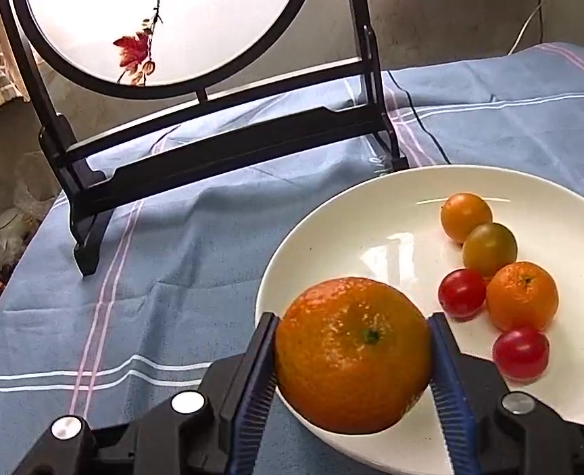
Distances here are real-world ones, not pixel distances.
Q: Distance between the spot at pixel (283, 113) and the spot at pixel (338, 461) please
A: About 46.2 cm.
Q: Relative to the camera, is the spot at pixel (504, 120) farther off than the spot at pixel (485, 411)? Yes or no?
A: Yes.
Q: The spot at pixel (504, 120) to the spot at pixel (485, 411), how far?
A: About 45.6 cm.
Q: Could you estimate how far the spot at pixel (21, 414) is from the camera?
A: About 26.4 cm.
Q: If I'm looking through this camera, how far away is the spot at pixel (283, 113)?
A: About 55.7 cm.
Q: Let me know the depth of the spot at pixel (512, 346).
A: About 19.2 cm.
